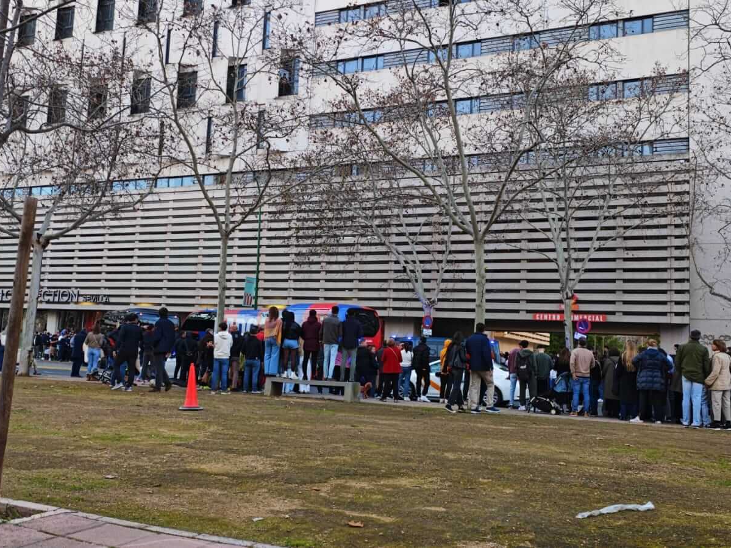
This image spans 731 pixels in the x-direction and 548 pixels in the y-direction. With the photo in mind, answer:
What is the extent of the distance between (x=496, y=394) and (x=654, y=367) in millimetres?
4738

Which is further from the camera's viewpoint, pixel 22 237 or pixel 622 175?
pixel 622 175

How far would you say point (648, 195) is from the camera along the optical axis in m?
30.3

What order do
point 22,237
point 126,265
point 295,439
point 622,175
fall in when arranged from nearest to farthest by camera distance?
1. point 22,237
2. point 295,439
3. point 622,175
4. point 126,265

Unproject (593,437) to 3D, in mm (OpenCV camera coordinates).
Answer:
(3374, 2427, 11249)

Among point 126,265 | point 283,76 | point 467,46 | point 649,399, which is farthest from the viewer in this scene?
point 126,265

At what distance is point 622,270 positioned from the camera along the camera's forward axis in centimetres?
3239

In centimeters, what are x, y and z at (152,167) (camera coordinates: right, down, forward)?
(-1121, -557, 3958)

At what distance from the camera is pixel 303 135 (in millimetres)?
36926

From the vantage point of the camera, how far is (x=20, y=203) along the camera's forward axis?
42331mm

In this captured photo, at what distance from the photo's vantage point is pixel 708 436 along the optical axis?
1312cm

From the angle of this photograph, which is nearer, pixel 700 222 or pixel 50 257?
pixel 700 222

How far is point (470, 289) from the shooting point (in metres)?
35.3

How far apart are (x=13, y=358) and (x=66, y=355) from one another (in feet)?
134

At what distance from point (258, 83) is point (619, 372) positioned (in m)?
28.8

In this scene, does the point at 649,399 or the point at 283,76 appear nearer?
the point at 649,399

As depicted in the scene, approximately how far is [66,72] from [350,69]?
1045 inches

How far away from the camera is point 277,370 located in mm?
18344

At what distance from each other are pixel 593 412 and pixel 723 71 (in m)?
15.8

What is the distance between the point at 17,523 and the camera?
4639mm

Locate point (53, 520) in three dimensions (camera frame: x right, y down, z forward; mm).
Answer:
(-1955, 1545, 4717)

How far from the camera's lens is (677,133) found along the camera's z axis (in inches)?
1187

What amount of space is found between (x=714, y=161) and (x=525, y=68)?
12705 millimetres
